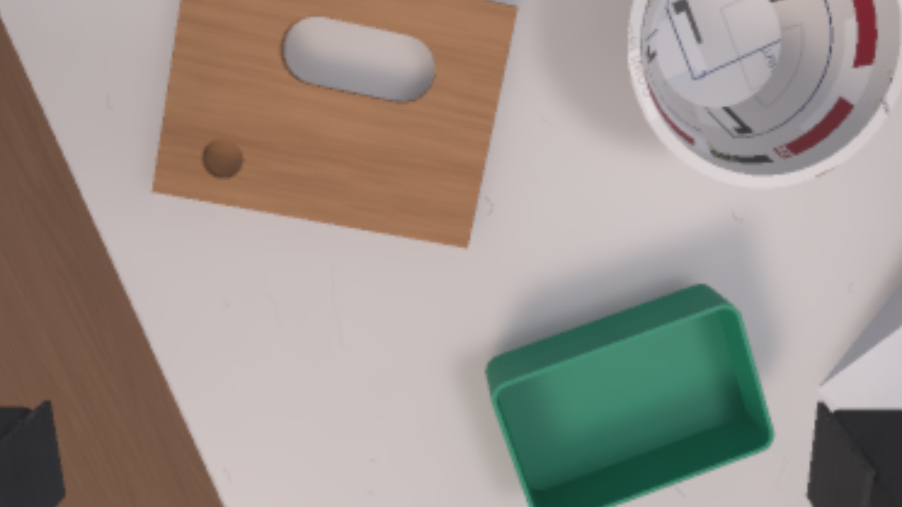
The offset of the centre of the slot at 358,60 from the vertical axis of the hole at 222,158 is 6.2cm.
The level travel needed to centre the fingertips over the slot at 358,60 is 5.8cm.
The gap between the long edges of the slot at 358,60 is 2.5cm.
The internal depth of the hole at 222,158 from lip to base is 0.6cm.
